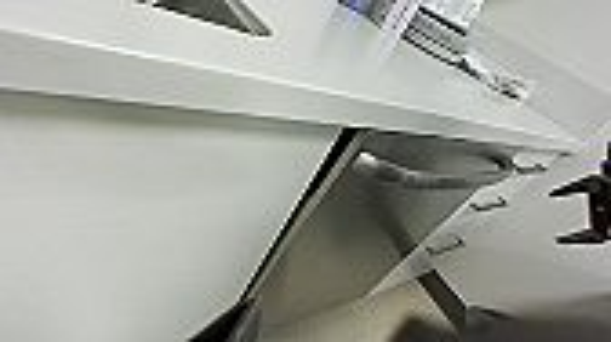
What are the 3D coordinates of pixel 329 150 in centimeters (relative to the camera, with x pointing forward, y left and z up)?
(45.3, -3.3, 2.7)

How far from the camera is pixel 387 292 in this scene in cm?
143.5

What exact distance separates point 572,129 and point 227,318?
1436 mm

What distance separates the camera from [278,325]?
92.9cm

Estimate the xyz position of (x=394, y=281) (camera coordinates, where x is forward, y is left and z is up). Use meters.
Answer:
(1.322, -0.357, -0.445)

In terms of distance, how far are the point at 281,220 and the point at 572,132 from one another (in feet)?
3.840

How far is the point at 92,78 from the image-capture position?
21.1 cm

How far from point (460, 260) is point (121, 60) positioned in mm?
1513

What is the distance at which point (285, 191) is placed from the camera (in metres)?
0.473

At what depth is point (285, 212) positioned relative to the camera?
51.8cm

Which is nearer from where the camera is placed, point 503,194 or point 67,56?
point 67,56

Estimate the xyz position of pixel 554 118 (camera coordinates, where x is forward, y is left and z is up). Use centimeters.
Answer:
(118.4, -89.4, 18.9)

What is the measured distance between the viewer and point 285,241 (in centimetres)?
57.7

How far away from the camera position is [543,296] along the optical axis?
121.4cm

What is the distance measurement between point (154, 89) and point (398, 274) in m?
1.202

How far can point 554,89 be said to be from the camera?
1.183m

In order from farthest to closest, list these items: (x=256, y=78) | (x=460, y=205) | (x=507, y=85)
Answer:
1. (x=507, y=85)
2. (x=460, y=205)
3. (x=256, y=78)

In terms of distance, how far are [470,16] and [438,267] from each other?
3.379 ft

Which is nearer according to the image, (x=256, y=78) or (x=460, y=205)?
(x=256, y=78)

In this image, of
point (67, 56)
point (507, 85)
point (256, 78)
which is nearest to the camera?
point (67, 56)

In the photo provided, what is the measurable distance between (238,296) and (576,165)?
3.920 feet

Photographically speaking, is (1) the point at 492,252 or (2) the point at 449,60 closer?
(2) the point at 449,60

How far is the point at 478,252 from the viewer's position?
1371 mm
